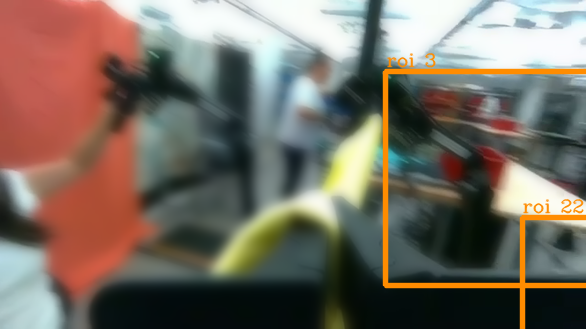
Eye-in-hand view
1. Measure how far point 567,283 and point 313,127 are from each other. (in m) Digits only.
2.75
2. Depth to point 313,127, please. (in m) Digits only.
2.76
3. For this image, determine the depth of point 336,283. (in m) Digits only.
0.08
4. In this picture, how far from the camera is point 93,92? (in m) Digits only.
1.73
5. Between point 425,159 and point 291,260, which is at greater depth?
point 425,159
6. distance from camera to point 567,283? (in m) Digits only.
0.03
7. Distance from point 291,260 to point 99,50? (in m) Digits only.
2.17
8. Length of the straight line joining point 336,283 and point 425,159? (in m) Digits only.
2.19
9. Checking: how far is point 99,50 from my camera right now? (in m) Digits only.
1.76
